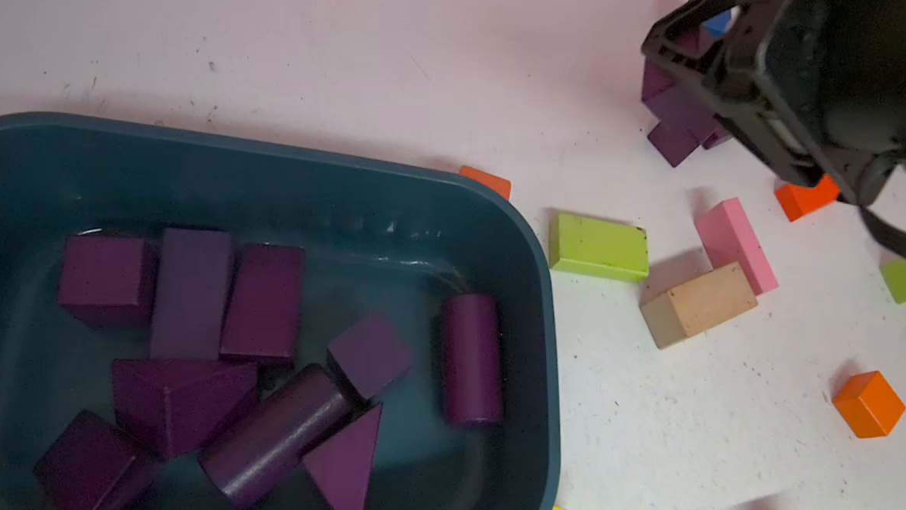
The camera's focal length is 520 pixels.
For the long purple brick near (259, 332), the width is 3.1cm.
